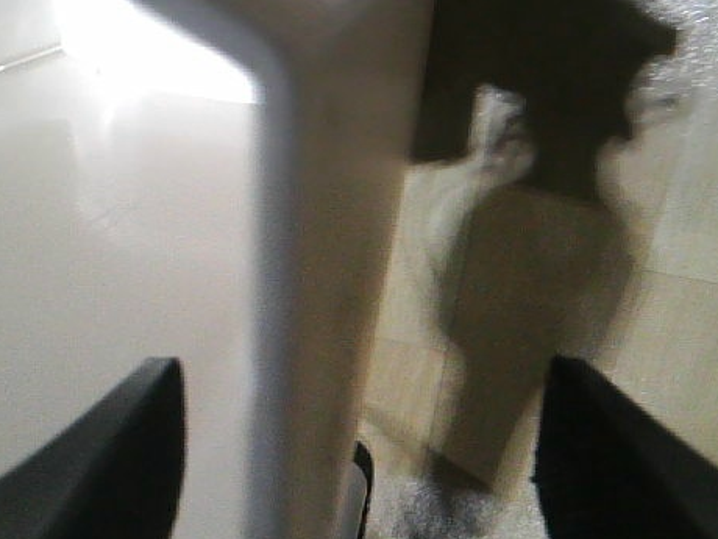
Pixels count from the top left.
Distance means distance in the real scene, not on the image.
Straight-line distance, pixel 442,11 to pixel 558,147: 14.3 centimeters.
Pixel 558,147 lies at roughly 62.0 centimeters from the camera.
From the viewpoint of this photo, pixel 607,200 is 62.7 centimeters away.
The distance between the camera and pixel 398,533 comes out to 81.5 centimeters.
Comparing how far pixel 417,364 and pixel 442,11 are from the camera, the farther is pixel 417,364.
